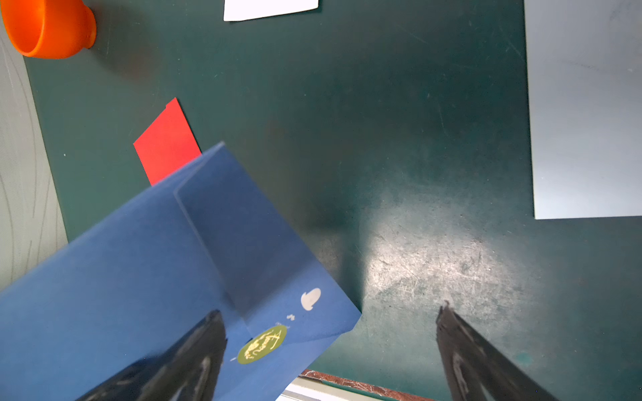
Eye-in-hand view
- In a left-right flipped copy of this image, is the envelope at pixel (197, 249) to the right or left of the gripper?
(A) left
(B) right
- B
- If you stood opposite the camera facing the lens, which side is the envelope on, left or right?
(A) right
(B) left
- A
